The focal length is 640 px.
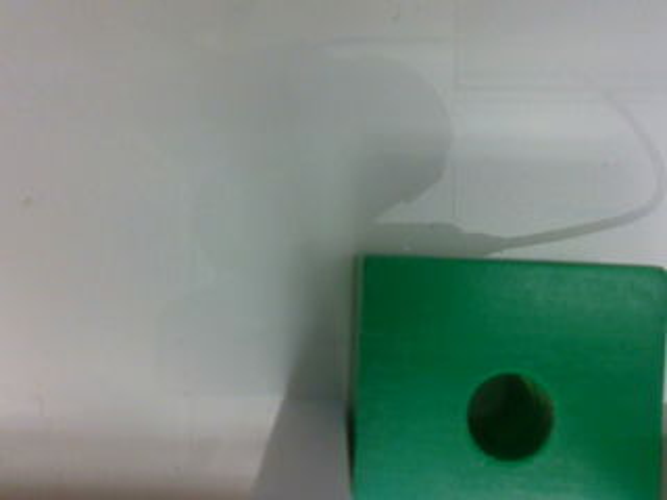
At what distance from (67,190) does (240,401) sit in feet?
0.209

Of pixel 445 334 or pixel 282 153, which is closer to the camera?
pixel 445 334

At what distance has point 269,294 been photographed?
0.496 ft

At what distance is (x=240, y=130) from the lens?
15.0cm

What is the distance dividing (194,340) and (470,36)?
0.317 feet

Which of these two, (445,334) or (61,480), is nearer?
(445,334)

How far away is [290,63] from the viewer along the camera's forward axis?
15.0cm

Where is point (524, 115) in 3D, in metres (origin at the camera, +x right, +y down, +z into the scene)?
(0.045, -0.031, 0.151)

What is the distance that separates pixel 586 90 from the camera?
0.152 meters

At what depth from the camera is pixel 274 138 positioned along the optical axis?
0.494ft

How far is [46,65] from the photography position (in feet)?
0.489

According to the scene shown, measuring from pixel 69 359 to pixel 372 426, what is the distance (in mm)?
74

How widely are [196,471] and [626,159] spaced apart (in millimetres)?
125

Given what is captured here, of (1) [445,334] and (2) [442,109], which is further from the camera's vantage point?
(2) [442,109]

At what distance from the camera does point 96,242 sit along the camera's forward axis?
0.150m

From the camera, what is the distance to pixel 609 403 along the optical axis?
3.8 cm

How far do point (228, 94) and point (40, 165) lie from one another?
0.152 ft

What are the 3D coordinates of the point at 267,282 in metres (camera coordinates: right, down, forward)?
(-0.016, 0.008, 0.151)

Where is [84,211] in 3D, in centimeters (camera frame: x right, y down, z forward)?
(-5.8, -0.9, 15.0)

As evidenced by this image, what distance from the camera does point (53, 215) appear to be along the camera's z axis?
150 mm
